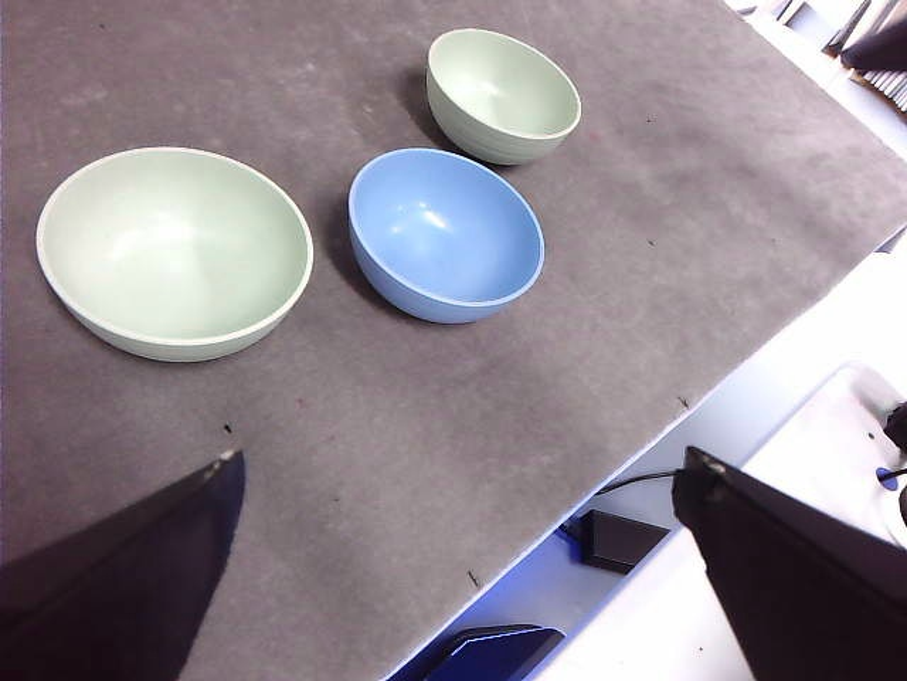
How big is the gap between the gripper tips and the blue bowl at [448, 244]? Tell me briefly. Answer: About 36.5 cm from the blue bowl at [448, 244].
